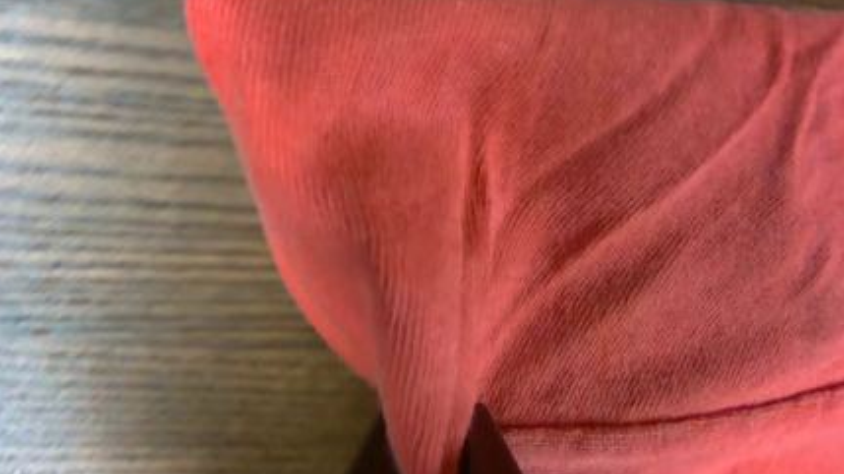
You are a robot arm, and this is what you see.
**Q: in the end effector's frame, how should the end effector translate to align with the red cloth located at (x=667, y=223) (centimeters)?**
right by 3.6 centimeters, up by 2.7 centimeters

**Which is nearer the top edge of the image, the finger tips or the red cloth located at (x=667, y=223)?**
the red cloth located at (x=667, y=223)

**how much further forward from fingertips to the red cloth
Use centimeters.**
1.6 centimeters

